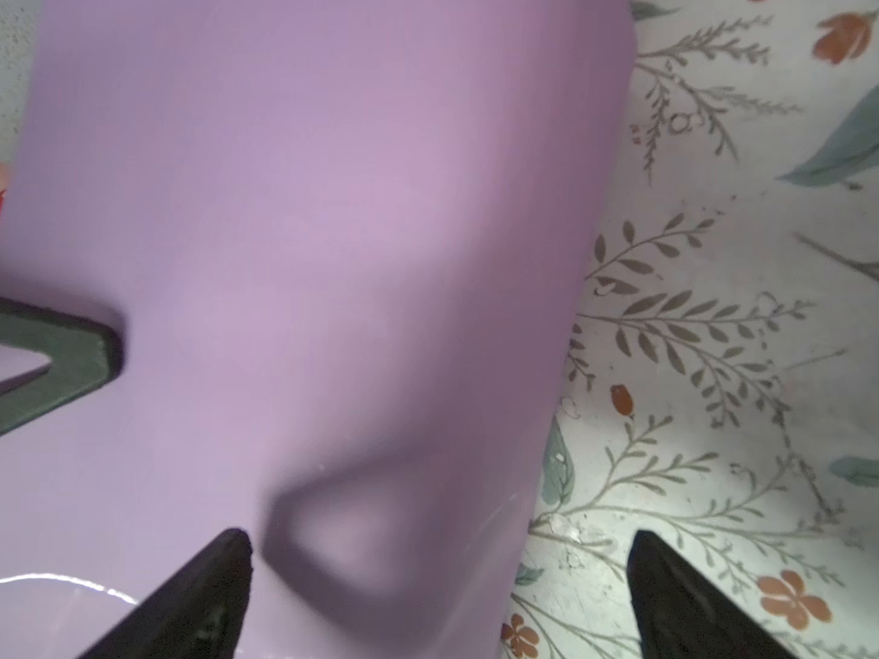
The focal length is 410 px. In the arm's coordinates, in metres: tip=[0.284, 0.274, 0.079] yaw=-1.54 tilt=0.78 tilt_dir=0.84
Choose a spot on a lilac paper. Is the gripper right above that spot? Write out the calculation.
Lilac paper: at (313, 163)
Going straight down, the gripper lands at: (543, 483)
Gap right in the image ≈ -0.017 m
Gap up in the image ≈ 0.084 m
Image right, in the arm's axes = (cos(yaw), sin(yaw)) = (cos(-1.54), sin(-1.54)) = (0.031, -1.000)
Image up, in the arm's axes = (-sin(yaw), cos(yaw)) = (1.000, 0.031)
Move = gap right × image right + gap up × image up = -0.017 × (0.031, -1.000) + 0.084 × (1.000, 0.031) = (0.083, 0.020) m
Goal = tip + move = (0.284, 0.274) + (0.083, 0.020) = (0.367, 0.294) m
Distance to move = √(0.083² + 0.020²) = 0.085 m
Lined up (within 0.02 m)? 0.085 ≥ 0.02, so no
